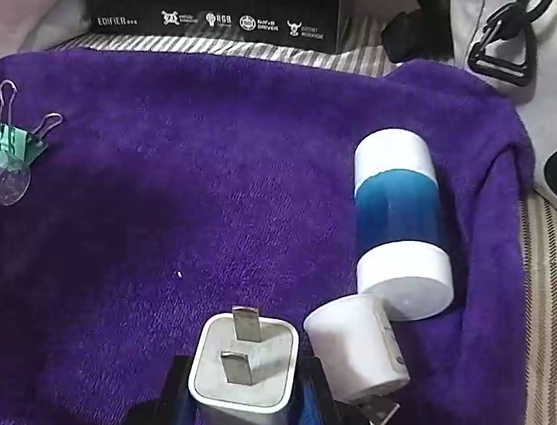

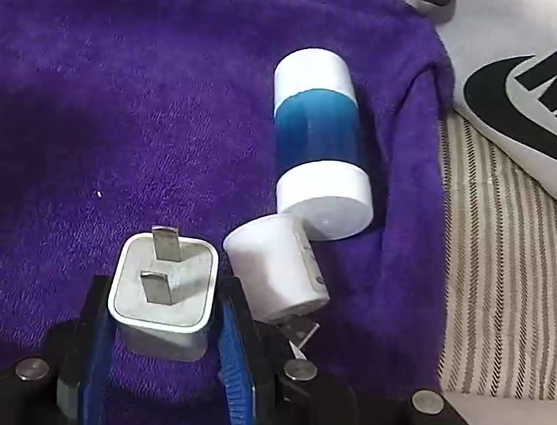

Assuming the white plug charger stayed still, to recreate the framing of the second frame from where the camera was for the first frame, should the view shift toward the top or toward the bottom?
Toward the bottom
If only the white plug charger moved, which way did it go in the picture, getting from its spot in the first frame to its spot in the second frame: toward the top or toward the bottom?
Toward the top
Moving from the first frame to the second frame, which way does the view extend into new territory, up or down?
Down
